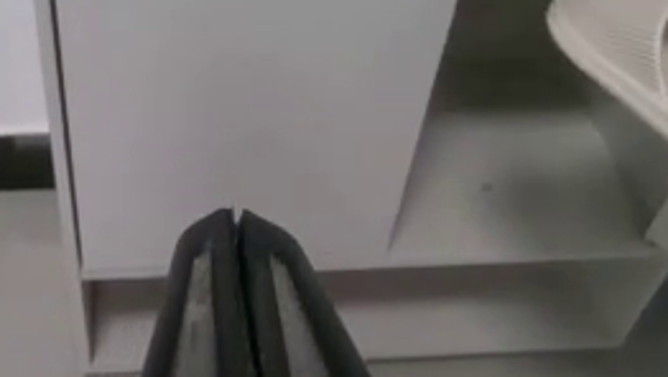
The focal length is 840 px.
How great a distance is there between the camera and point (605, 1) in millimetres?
504

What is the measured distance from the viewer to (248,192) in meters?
0.650

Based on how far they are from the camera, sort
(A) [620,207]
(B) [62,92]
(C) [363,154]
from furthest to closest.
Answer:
1. (A) [620,207]
2. (C) [363,154]
3. (B) [62,92]

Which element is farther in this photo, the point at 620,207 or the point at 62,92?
the point at 620,207

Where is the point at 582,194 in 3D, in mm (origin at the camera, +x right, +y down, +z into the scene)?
(227, 8, 840)

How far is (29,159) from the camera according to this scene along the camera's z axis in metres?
0.896

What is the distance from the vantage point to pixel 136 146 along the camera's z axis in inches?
23.36

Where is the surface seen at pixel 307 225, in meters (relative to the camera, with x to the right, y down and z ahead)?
(-0.025, 0.030, 0.688)

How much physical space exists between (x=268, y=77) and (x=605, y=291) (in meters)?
0.481

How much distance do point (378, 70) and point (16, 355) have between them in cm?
44.8

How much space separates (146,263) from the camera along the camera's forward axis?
2.197ft

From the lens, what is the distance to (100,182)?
607 mm

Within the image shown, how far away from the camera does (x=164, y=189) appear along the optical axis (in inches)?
24.69

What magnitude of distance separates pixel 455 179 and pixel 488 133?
0.244 ft

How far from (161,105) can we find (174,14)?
0.070 metres

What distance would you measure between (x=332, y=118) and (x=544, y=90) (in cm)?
37.7

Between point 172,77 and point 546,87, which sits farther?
point 546,87

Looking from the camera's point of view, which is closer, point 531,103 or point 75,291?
point 75,291

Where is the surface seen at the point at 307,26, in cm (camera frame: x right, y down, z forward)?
(-2.1, -10.7, 56.8)

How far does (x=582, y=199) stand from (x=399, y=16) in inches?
13.41

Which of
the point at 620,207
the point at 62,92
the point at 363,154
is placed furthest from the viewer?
the point at 620,207

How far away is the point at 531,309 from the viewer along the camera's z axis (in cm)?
90.5

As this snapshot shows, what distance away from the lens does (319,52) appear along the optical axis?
58.4 cm
